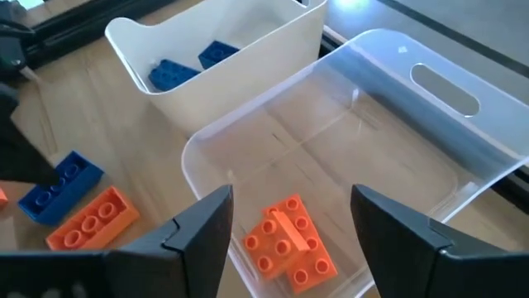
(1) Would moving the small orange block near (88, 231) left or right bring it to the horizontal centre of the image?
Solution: Right
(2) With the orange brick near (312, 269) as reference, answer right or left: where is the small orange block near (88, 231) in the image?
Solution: Left
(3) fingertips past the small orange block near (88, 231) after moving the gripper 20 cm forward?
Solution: Yes
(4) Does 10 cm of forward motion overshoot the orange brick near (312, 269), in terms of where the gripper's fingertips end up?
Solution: Yes
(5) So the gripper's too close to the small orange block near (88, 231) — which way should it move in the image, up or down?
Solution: Up
